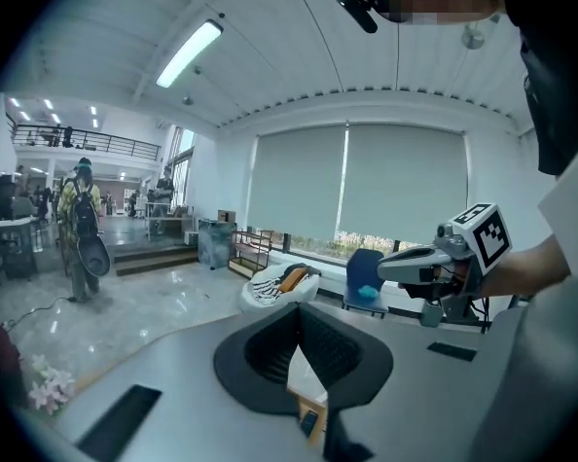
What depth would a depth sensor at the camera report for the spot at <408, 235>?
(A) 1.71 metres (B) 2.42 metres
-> A
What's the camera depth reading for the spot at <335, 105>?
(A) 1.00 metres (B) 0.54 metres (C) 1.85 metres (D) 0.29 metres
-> C
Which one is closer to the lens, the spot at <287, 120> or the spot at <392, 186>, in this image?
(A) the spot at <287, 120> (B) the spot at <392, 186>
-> B
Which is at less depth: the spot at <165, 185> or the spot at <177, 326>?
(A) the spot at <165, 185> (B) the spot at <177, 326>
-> B
